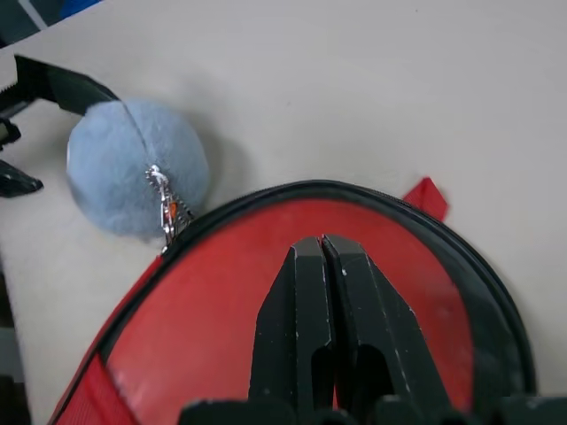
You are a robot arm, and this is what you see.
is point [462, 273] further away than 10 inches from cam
Nope.
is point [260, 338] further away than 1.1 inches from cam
Yep.
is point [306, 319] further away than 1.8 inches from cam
Yep.
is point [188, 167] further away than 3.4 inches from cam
Yep.
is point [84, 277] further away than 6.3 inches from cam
Yep.
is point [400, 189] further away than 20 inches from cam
Nope.
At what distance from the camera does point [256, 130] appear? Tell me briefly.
Point [256, 130] lies at roughly 10.2 inches from the camera.
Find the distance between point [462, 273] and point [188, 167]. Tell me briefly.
Going straight from point [462, 273] to point [188, 167] covers 6.0 inches.
